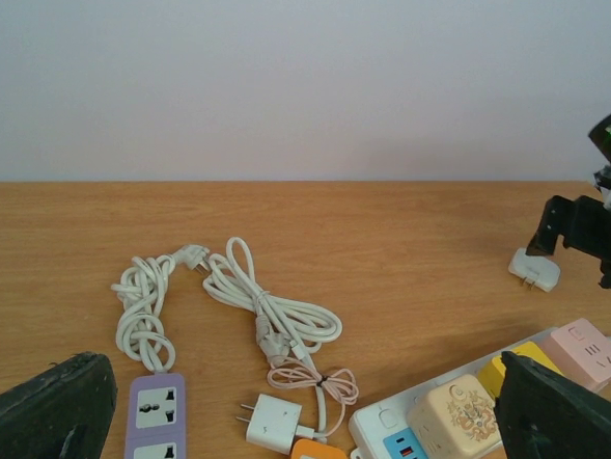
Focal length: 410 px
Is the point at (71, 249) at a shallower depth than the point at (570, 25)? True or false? true
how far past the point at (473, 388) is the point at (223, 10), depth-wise about 131 millimeters
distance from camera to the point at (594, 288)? about 606 millimeters
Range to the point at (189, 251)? about 493 millimeters
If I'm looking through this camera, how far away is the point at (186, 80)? about 534 millimeters
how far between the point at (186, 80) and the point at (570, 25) about 552 millimeters
